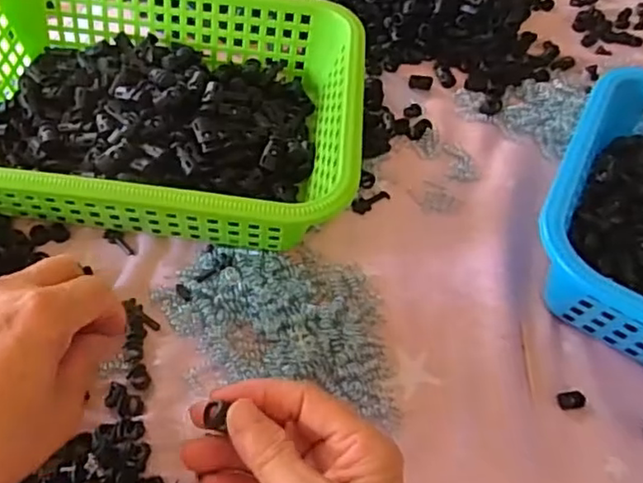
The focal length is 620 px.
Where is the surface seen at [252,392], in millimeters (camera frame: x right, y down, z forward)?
(-33, 70, 302)

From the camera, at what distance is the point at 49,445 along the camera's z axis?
26.0cm

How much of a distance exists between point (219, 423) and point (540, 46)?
1.555 feet

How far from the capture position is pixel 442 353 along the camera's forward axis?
402mm

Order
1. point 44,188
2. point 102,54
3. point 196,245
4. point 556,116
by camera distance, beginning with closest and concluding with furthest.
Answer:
point 44,188, point 196,245, point 102,54, point 556,116

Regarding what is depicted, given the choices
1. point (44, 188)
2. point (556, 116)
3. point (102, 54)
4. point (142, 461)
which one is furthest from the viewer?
point (556, 116)

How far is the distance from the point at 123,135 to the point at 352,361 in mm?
210

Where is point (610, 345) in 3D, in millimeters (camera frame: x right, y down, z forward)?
(179, 62, 420)

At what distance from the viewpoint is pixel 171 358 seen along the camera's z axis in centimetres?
37.9

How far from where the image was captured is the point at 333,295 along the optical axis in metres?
0.410

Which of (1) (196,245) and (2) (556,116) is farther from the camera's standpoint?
(2) (556,116)

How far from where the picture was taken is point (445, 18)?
0.566 metres

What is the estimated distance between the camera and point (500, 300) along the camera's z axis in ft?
1.380

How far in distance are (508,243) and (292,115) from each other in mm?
184

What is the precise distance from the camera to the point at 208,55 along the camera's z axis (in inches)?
19.58

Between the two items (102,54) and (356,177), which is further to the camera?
(102,54)

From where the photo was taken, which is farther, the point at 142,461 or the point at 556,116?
the point at 556,116

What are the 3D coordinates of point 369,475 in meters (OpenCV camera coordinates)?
(0.019, 0.098, 0.282)

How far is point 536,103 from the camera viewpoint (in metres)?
0.546

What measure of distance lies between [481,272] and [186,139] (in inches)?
8.65

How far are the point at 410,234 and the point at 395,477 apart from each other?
0.205 meters

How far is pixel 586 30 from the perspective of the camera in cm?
62.5

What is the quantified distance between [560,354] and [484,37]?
303 millimetres
